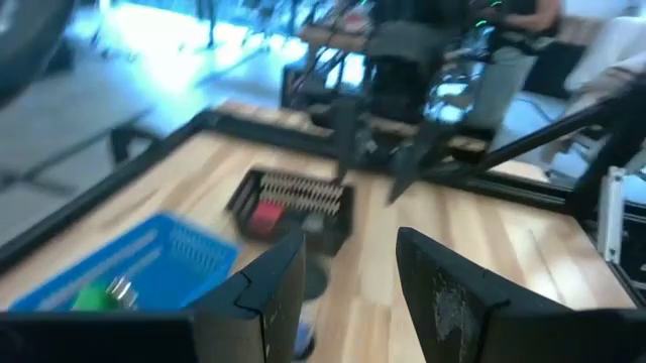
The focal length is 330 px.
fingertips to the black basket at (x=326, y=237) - 0.283 meters.
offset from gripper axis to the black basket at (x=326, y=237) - Left 0.010 meters, down 0.136 meters.
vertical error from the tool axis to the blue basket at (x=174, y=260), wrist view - Down 0.155 meters.
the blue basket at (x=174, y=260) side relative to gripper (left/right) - Left.
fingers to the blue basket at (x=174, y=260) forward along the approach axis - 0.225 meters.
